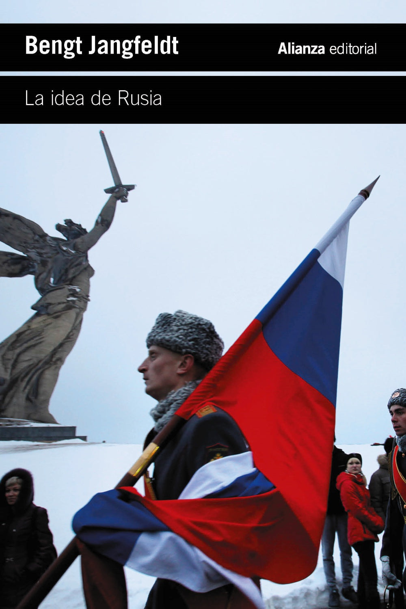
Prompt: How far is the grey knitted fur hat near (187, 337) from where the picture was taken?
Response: 2.90 metres

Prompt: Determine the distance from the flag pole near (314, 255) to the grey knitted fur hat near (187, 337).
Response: 0.60 metres

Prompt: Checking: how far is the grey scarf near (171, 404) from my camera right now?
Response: 2.73 metres

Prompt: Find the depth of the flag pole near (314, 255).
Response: 3.08 metres

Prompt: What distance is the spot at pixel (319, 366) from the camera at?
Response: 2.90 metres

